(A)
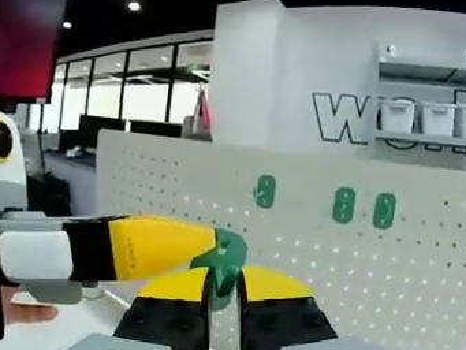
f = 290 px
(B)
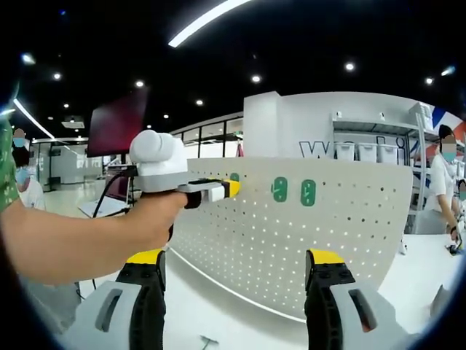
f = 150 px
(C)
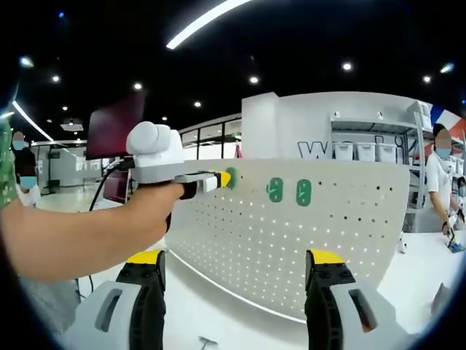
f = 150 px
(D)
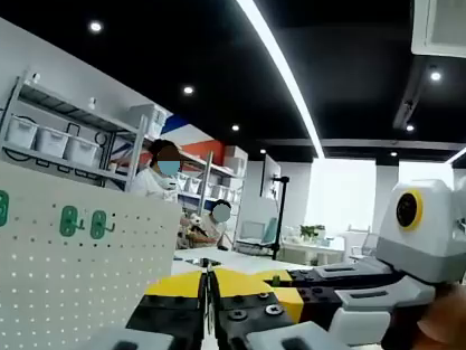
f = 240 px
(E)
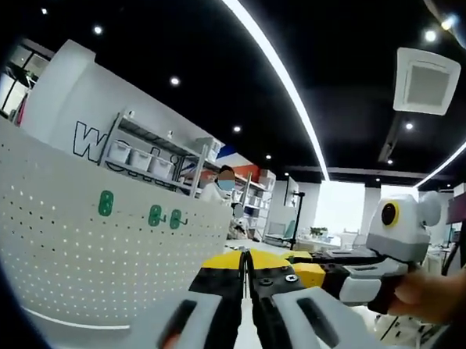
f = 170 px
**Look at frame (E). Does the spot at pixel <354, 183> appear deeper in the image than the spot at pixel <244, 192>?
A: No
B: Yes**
B

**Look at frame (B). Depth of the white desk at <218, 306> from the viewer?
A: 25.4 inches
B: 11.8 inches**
B

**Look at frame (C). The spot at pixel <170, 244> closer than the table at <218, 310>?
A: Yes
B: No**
B

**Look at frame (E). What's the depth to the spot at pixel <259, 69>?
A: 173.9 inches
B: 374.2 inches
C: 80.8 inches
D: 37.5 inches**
C

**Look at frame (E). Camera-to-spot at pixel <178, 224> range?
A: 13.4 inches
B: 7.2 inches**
A

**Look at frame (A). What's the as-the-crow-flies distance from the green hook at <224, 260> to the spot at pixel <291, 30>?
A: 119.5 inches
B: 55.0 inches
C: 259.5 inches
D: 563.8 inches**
A

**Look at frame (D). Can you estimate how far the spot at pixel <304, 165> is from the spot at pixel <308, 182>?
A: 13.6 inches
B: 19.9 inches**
B

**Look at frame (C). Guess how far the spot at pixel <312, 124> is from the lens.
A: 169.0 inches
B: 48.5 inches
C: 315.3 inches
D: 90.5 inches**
D

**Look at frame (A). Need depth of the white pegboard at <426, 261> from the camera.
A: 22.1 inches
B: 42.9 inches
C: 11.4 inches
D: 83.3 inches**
C

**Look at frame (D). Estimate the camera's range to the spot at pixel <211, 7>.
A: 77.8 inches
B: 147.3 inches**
A

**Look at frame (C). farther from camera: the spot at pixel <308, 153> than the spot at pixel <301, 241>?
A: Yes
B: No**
A

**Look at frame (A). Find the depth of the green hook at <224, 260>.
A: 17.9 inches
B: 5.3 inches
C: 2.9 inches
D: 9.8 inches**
B

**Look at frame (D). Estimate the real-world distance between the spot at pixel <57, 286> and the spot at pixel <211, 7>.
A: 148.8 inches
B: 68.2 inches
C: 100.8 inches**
C

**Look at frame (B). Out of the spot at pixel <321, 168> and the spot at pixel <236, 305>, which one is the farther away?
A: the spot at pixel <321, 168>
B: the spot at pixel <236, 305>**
B

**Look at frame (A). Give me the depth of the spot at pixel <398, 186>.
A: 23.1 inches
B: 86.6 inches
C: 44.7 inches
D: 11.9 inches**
D

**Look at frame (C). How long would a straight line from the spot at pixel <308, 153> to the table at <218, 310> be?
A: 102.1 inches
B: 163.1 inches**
A

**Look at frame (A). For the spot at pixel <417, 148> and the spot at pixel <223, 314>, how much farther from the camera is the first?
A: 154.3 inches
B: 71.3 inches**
B

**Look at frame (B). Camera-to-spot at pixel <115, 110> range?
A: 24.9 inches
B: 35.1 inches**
A

